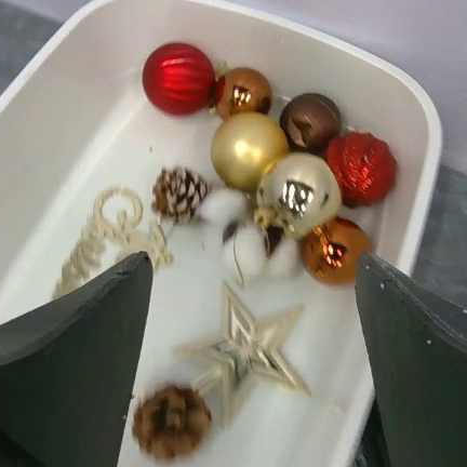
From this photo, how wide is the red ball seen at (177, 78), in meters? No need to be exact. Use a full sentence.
The estimated width of the red ball seen at (177, 78) is 0.05 m.
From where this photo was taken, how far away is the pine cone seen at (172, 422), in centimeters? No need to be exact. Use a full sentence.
The pine cone seen at (172, 422) sits 27 cm from the camera.
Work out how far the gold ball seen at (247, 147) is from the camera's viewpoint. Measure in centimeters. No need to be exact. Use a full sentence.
From the lens, the gold ball seen at (247, 147) is about 32 cm away.
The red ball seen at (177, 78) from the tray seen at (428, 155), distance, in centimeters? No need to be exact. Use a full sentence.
The tray seen at (428, 155) lies at a distance from the red ball seen at (177, 78) of about 19 cm.
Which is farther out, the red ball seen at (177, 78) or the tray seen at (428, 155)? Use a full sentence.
Between the red ball seen at (177, 78) and the tray seen at (428, 155), the object deeper in the scene is the red ball.
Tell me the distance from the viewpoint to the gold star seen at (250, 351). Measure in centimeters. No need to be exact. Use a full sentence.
Along the camera's viewing axis, the gold star seen at (250, 351) is 31 cm out.
